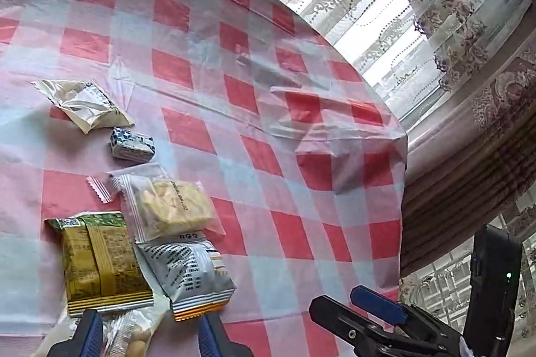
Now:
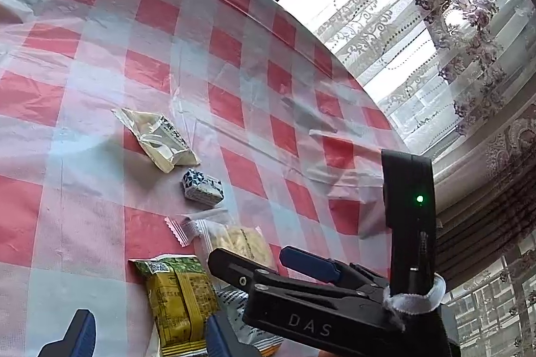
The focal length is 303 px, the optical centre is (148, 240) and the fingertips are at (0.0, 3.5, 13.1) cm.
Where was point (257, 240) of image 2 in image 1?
[193, 193]
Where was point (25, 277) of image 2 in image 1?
out of view
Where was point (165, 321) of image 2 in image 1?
[71, 275]
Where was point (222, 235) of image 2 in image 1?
[146, 187]
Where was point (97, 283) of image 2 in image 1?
[11, 243]
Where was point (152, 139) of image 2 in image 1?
[73, 104]
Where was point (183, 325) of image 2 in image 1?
[91, 279]
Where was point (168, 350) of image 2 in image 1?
[75, 305]
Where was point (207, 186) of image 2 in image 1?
[135, 143]
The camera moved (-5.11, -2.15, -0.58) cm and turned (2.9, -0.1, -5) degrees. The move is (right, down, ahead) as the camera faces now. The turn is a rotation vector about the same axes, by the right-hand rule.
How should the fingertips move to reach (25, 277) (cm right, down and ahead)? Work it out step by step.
In image 1: out of view, so can't triangulate
Depth: about 15.1 cm
Right of the camera: about -6.5 cm
Down from the camera: about 2.0 cm
Offset = (right, down, depth) - fingertips = (-6.5, 2.0, 15.1) - (0.0, 3.5, 13.1) = (-6.5, -1.5, 2.0) cm
Between the fingers? no
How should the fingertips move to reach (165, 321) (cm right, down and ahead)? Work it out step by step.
In image 1: (71, 275)
Lens distortion: small
With the camera's turn undone = (71, 275) rotated by (-2.9, 0.1, 5) degrees = (68, 284)
Shift in x = 68 - 165 = -97 px
Pixels from centre = 68 - 148 = -80 px
Depth = (focal length * move right - pixels from centre * move ahead) / shift = (303 * (-5.11) - (-80) * (-0.58)) / (-97) = (-1548.33 - 46.4) / (-97) = -1594.73 / (-97) = 16.4 cm
Right of the camera: about 0.9 cm
Down from the camera: about 4.6 cm
Offset = (right, down, depth) - fingertips = (0.9, 4.6, 16.4) - (0.0, 3.5, 13.1) = (0.9, 1.1, 3.3) cm
Between the fingers? no
